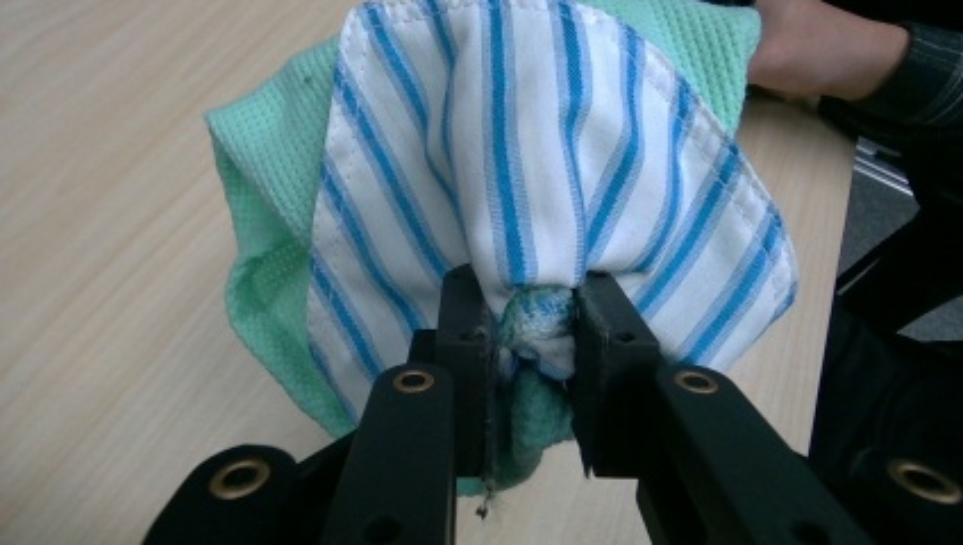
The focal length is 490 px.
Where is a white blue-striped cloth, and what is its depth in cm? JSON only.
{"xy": [532, 160], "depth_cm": 9.0}
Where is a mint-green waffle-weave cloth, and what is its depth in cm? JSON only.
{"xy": [269, 128], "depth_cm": 12.3}
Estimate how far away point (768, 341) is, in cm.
28.2
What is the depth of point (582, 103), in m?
0.09
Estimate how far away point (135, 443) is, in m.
0.22
